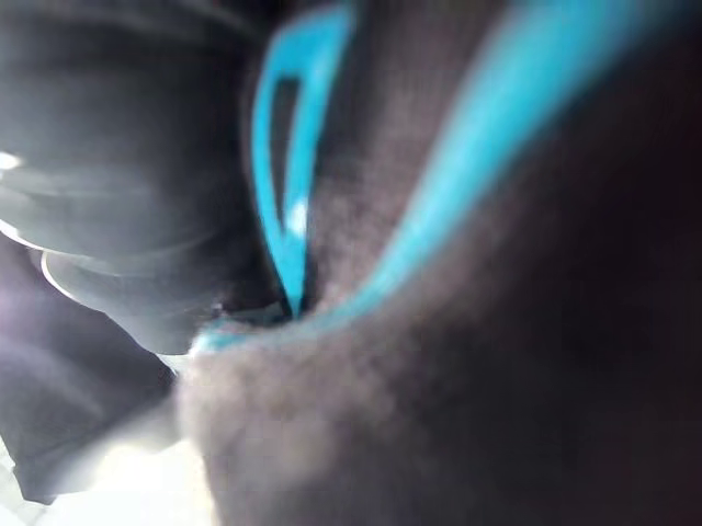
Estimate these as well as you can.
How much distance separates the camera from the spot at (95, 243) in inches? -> 2.4
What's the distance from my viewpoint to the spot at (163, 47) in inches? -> 1.8
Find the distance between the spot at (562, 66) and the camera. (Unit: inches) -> 2.5
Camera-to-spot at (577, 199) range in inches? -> 2.4
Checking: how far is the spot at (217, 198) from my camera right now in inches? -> 2.4
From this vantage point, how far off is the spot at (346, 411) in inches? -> 3.2
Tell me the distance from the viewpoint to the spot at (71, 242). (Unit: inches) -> 2.4
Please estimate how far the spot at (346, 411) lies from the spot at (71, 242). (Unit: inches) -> 2.6
